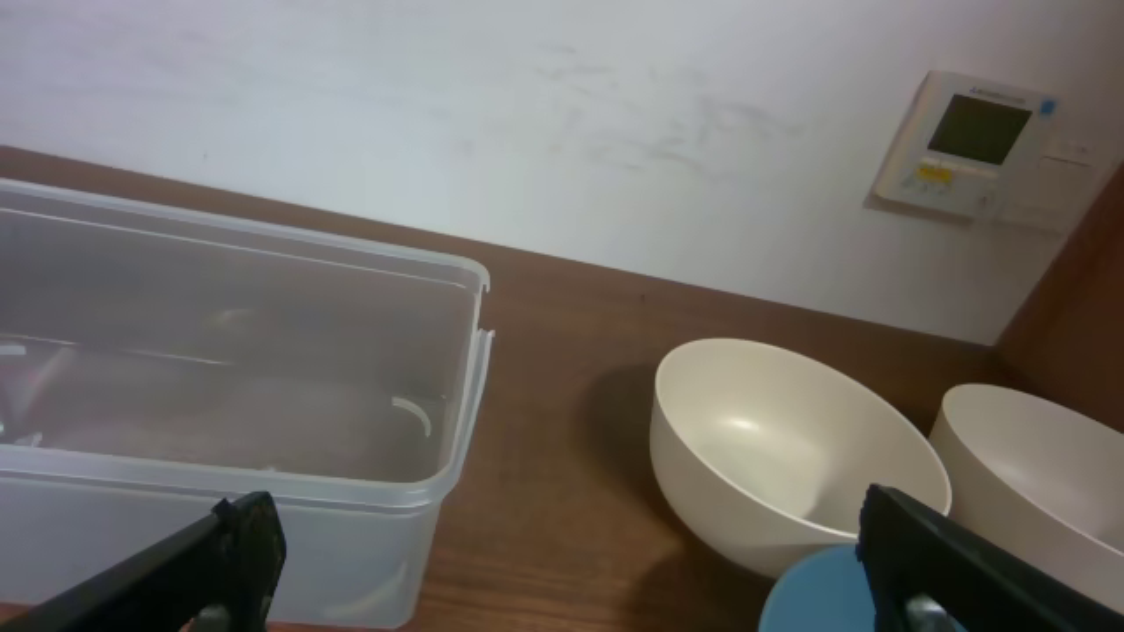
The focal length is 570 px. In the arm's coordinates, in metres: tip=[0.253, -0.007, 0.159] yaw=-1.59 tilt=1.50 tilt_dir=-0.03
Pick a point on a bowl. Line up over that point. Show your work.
Bowl: pixel (778, 438)
Spot straight below the gripper: below the picture
Gap right in the picture ≈ 0.192 m
Gap up in the picture ≈ 0.247 m
Picture right, in the arm's axes = (cos(yaw), sin(yaw)) = (cos(-1.59), sin(-1.59)) = (-0.019, -1.000)
Picture up, in the arm's axes = (-sin(yaw), cos(yaw)) = (1.000, -0.019)
Move = gap right × picture right + gap up × picture up = 0.192 × (-0.019, -1.000) + 0.247 × (1.000, -0.019) = (0.243, -0.197) m
New position = tip + move = (0.253, -0.007) + (0.243, -0.197) = (0.496, -0.204) m
Length of the move = √(0.243² + (-0.197)²) = 0.313 m
Already lined up (within 0.02 m)? 0.313 ≥ 0.02, so no
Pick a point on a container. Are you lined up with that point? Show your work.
Container: pixel (243, 357)
Spot straight below the gripper: below the picture
Gap right in the picture ≈ -0.172 m
Gap up in the picture ≈ 0.234 m
Picture right, in the arm's axes = (cos(yaw), sin(yaw)) = (cos(-1.59), sin(-1.59)) = (-0.019, -1.000)
Picture up, in the arm's axes = (-sin(yaw), cos(yaw)) = (1.000, -0.019)
Move = gap right × picture right + gap up × picture up = -0.172 × (-0.019, -1.000) + 0.234 × (1.000, -0.019) = (0.237, 0.168) m
New position = tip + move = (0.253, -0.007) + (0.237, 0.168) = (0.490, 0.161) m
Length of the move = √(0.237² + 0.168²) = 0.291 m
Lined up (within 0.02 m)? 0.291 ≥ 0.02, so no
